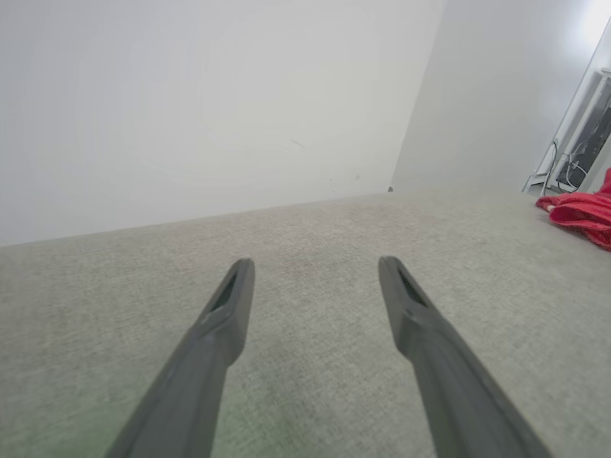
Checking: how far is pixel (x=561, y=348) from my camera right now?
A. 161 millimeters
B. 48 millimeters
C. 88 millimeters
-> A
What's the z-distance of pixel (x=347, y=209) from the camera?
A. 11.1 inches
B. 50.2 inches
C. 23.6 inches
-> A
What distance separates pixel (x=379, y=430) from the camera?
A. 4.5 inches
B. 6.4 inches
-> A
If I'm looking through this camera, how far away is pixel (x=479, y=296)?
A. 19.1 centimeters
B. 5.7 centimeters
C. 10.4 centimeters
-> A
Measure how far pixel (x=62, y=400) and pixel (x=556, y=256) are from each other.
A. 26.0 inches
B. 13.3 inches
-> B
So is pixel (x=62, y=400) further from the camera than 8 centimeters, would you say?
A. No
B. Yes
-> B
